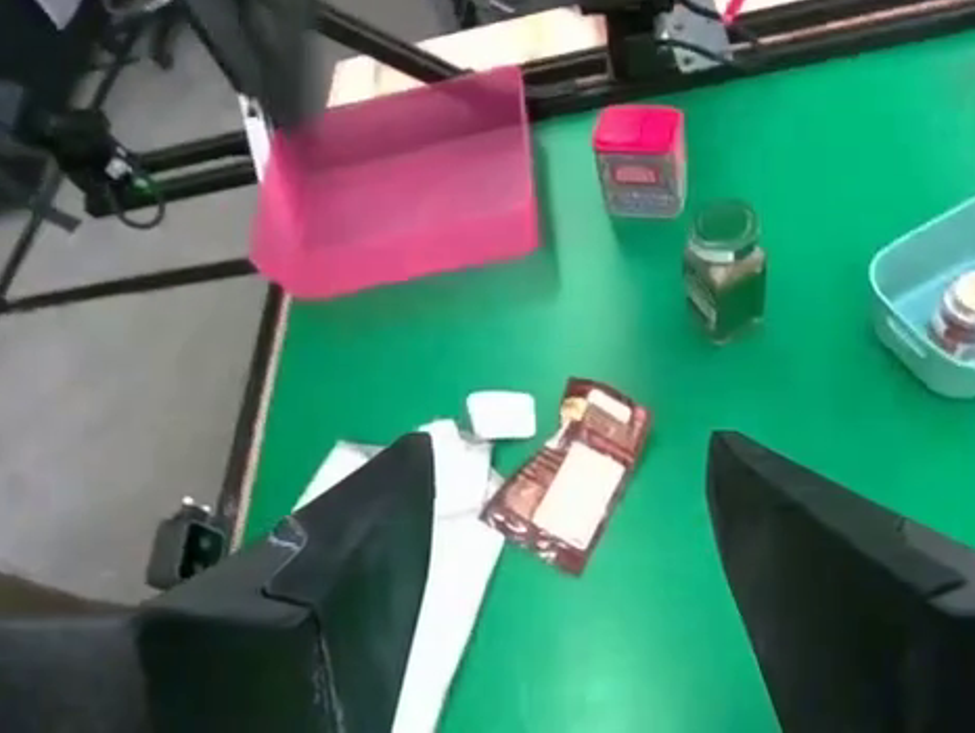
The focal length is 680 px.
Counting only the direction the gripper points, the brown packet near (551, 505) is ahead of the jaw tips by 297 mm.
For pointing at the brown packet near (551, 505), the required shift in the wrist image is down.
